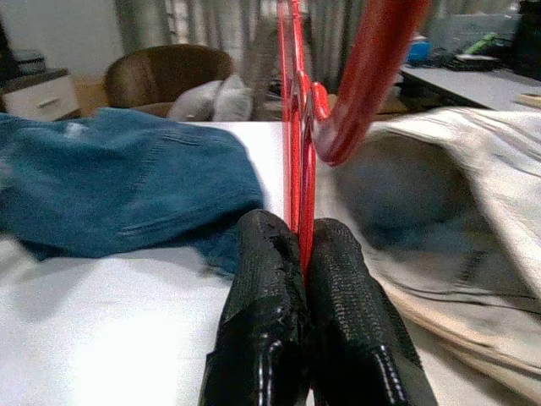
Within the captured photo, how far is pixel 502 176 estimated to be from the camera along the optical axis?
195mm

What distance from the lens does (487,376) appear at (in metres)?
0.195

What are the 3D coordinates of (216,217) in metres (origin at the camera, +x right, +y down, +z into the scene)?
(-0.047, 0.015, 0.291)

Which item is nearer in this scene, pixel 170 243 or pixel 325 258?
pixel 325 258

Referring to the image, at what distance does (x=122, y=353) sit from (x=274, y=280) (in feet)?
0.694

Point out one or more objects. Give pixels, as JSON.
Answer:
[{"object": "red bar", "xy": [296, 126]}]

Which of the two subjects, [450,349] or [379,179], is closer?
[450,349]

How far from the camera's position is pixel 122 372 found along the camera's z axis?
0.215 meters

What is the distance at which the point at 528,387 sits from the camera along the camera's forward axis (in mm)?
175

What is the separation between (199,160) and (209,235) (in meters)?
0.085

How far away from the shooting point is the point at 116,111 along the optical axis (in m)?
0.432

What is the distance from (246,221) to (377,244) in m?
0.210

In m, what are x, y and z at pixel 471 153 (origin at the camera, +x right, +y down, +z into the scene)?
(0.111, -0.026, 0.190)

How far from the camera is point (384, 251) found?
0.257 m

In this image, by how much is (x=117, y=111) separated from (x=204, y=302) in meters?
0.292

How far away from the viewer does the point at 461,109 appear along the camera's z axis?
22.6 centimetres

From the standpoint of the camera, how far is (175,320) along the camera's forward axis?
9.85 inches
